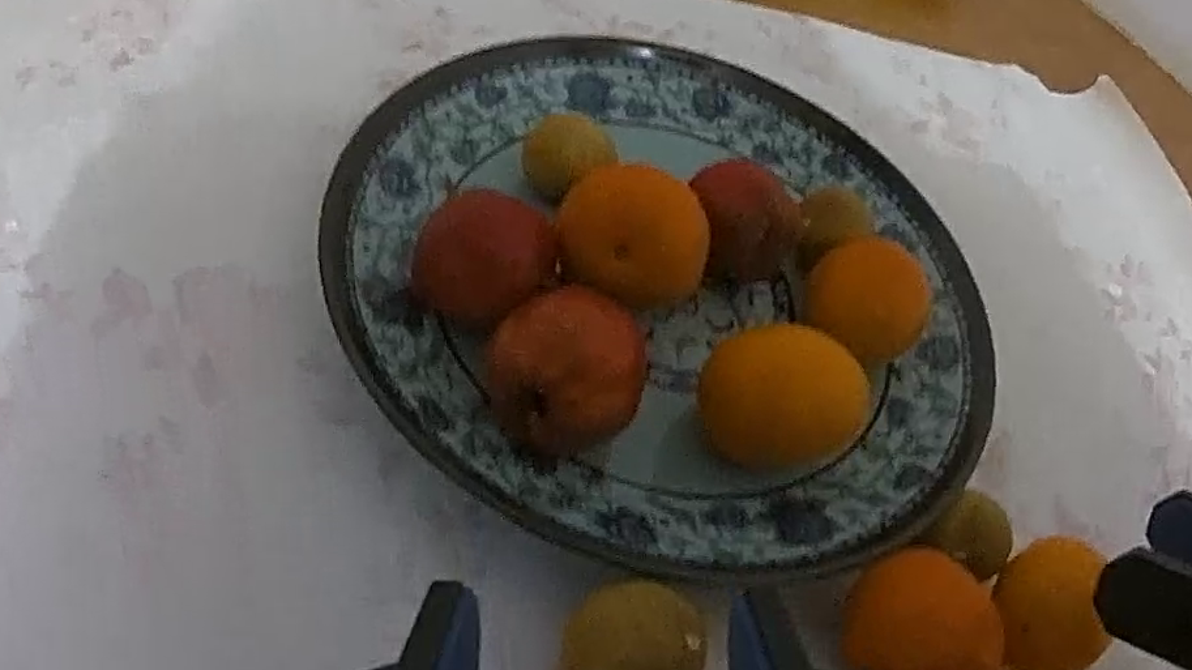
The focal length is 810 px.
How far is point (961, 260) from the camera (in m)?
0.218
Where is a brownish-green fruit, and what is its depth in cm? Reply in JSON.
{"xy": [633, 654], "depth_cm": 13.3}
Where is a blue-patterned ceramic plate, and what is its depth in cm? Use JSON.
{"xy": [648, 502], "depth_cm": 16.6}
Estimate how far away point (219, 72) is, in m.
0.223
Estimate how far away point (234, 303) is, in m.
0.176
